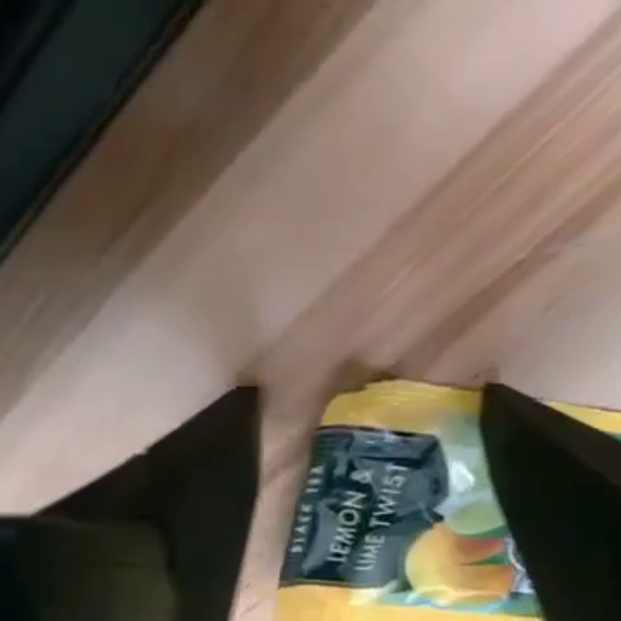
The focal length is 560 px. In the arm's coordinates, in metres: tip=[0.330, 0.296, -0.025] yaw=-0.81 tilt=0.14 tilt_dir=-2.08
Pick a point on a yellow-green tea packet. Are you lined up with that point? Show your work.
Yellow-green tea packet: at (409, 516)
Spot straight below the gripper: (375, 413)
Gap right in the picture: about 0.004 m
Gap up in the picture: about -0.008 m
Picture right, in the arm's axes = (cos(yaw), sin(yaw)) = (cos(-0.81), sin(-0.81)) = (0.689, -0.724)
Picture up, in the arm's axes = (-sin(yaw), cos(yaw)) = (0.724, 0.689)
Move = gap right * picture right + gap up * picture up = 0.004 * (0.689, -0.724) + (-0.008) * (0.724, 0.689) = (-0.003, -0.008) m
Goal = tip + move = (0.330, 0.296) + (-0.003, -0.008) = (0.327, 0.288) m
Length of the move = sqrt((-0.003)^2 + (-0.008)^2) = 0.009 m
Lined up (within 0.02 m)? 0.009 < 0.02, so yes
